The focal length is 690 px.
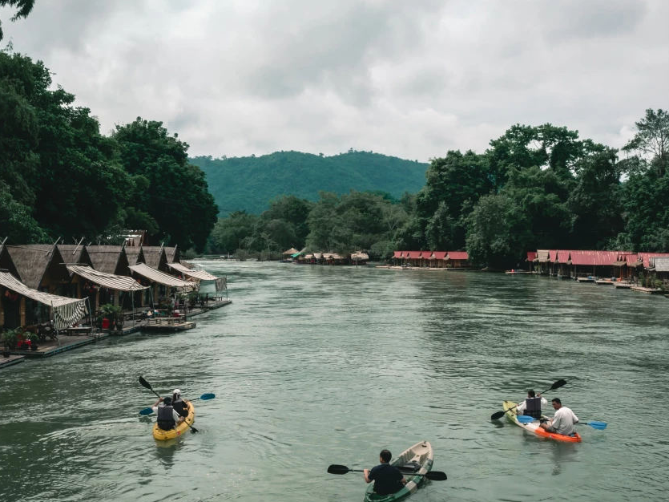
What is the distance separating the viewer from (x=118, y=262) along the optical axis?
40338 mm

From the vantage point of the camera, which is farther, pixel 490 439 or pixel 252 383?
pixel 252 383

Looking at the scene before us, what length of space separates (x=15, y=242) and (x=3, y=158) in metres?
6.25

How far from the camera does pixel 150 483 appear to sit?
591 inches

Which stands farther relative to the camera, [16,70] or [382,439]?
[16,70]

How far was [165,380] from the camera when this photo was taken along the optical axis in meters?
25.1

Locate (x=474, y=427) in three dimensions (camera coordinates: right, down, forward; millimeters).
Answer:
(3933, 4942, 19584)

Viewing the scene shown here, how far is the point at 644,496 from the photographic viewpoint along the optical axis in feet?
47.9

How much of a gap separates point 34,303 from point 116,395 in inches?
628

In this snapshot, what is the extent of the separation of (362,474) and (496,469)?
3.21 metres

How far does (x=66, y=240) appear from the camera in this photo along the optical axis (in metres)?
56.7

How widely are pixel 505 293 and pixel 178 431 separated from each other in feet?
179

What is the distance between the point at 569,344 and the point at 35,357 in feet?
81.8

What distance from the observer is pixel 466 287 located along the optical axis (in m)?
78.0

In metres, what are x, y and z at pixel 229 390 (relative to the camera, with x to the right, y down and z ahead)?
(-3.61, 4.79, 23.68)

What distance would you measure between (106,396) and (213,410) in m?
3.85

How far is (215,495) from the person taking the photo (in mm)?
14444

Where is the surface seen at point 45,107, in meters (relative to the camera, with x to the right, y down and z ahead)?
(-23.18, -11.46, 54.66)

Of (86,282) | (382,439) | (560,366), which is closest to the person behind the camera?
(382,439)

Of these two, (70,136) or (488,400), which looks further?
(70,136)

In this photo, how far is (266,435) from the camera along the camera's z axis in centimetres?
1850

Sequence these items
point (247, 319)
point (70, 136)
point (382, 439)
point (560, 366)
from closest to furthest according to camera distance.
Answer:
point (382, 439), point (560, 366), point (247, 319), point (70, 136)

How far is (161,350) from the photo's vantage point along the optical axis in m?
32.1
